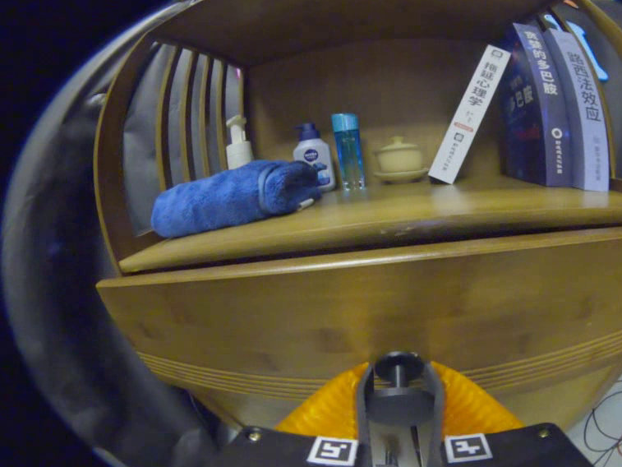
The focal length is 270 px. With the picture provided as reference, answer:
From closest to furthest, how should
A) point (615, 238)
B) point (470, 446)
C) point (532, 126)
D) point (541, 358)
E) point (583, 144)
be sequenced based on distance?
1. point (470, 446)
2. point (615, 238)
3. point (541, 358)
4. point (583, 144)
5. point (532, 126)

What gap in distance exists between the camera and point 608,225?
9.5 centimetres

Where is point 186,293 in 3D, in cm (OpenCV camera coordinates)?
(-8.4, 3.9, 15.9)

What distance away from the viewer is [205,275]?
15.3cm

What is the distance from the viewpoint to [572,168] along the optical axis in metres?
0.17

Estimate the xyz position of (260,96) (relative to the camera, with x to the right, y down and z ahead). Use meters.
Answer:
(-0.130, -0.320, 0.485)

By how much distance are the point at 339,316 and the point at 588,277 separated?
141 millimetres

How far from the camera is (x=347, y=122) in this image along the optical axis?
37.7 centimetres

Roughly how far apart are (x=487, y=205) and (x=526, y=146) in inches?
8.17

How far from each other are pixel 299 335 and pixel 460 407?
0.09 m

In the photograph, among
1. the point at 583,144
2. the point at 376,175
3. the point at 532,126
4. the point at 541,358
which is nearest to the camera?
the point at 541,358

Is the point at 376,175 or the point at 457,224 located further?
the point at 376,175

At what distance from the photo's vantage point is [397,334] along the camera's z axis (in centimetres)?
12.3

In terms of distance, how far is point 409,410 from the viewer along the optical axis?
93 mm

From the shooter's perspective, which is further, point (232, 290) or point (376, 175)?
point (376, 175)

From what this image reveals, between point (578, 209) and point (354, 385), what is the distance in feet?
0.59

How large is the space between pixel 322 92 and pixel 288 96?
0.07 metres

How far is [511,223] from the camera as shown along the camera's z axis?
119mm

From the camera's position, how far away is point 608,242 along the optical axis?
0.08 metres

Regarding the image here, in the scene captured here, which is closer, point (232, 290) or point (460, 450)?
point (460, 450)

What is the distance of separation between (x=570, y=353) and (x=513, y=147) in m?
0.33

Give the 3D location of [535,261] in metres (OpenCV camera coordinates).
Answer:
(0.104, 0.013, 0.094)

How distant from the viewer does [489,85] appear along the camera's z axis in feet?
0.74
